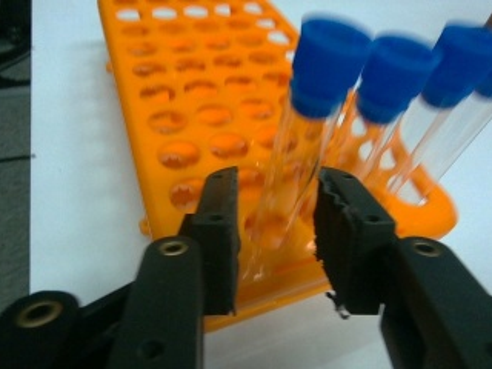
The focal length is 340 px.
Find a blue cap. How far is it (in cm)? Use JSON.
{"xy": [402, 62], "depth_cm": 7.9}
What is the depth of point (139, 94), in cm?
16.7
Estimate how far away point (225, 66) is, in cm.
19.3
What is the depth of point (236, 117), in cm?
16.3
